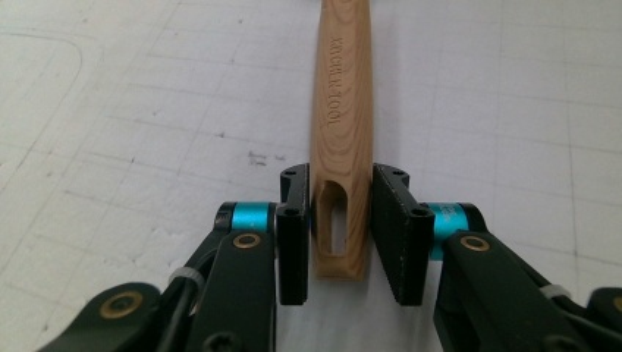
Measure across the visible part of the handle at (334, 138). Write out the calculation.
Real size ≈ 1.9 cm
Edges: (312, 138), (372, 140)
Apparent size = √((372 - 312)² + (140 - 138)²) = 60 px
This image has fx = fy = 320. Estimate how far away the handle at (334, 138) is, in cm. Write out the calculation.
Distance from the camera = focal length · real size / apparent size = 320 · 1.9 / 60 = 10.1 cm
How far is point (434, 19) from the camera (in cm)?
14.9
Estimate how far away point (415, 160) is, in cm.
12.0
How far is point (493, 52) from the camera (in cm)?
13.6
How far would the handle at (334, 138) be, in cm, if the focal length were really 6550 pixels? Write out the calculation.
Distance from the camera = focal length · real size / apparent size = 6550 · 1.9 / 60 = 207.4 cm
